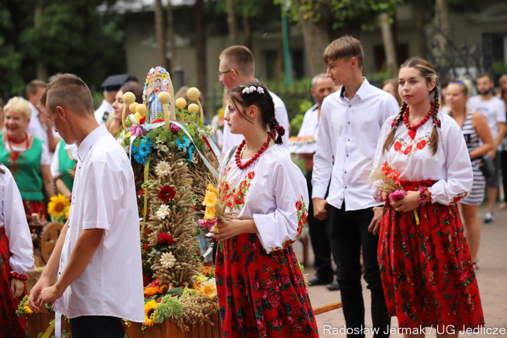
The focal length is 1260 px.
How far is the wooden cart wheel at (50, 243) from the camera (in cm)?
1235.9
